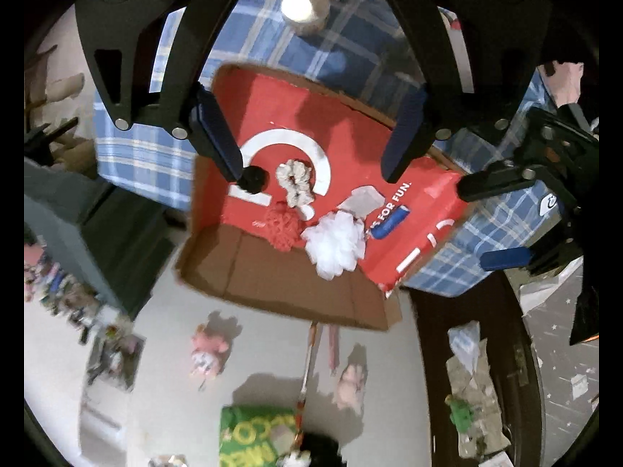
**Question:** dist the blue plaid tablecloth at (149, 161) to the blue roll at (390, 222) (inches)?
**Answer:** Roughly 16.2 inches.

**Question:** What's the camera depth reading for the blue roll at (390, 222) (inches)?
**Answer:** Roughly 13.5 inches.

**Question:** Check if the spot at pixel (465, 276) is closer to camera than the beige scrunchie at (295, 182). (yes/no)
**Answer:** No.

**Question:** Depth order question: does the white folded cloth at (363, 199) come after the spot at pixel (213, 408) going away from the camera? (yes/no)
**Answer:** No.

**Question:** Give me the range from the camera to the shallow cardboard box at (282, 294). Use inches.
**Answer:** Roughly 12.9 inches.

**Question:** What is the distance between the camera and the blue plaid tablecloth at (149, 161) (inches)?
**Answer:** Roughly 10.9 inches.

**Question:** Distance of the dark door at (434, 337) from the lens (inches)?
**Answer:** Roughly 51.9 inches.

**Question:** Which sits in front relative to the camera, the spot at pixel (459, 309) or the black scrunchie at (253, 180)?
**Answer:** The black scrunchie at (253, 180).

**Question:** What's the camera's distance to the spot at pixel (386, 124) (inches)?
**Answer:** Roughly 9.4 inches.

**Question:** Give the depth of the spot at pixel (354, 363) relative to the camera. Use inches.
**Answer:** Roughly 45.8 inches.

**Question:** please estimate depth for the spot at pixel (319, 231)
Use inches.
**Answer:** Roughly 12.4 inches.

